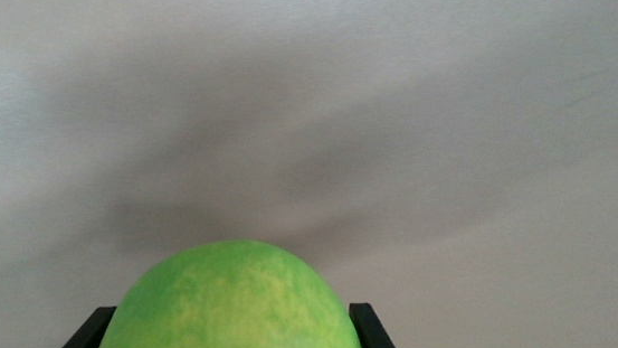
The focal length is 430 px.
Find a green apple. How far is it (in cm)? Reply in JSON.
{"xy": [231, 334], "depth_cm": 10.3}
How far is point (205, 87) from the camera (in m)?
0.211
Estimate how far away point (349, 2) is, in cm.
19.8
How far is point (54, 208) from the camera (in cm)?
23.2
